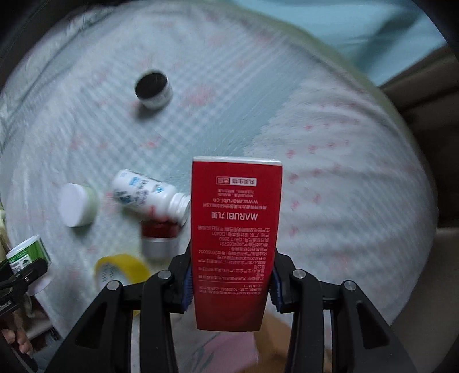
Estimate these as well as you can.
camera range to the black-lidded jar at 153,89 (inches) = 8.6
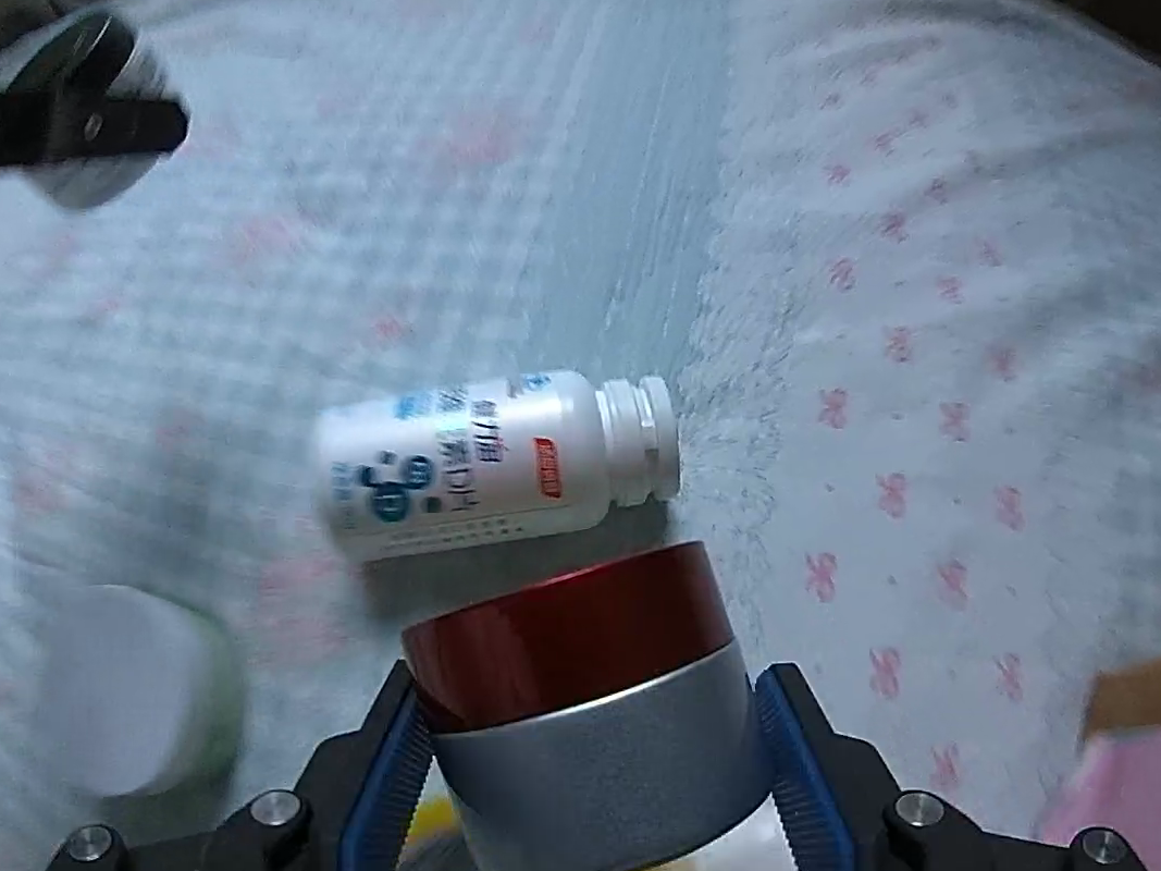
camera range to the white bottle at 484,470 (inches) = 7.1
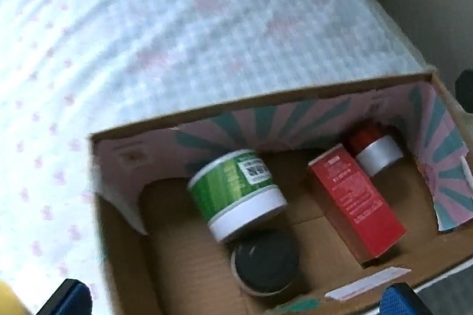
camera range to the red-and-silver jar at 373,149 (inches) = 11.2
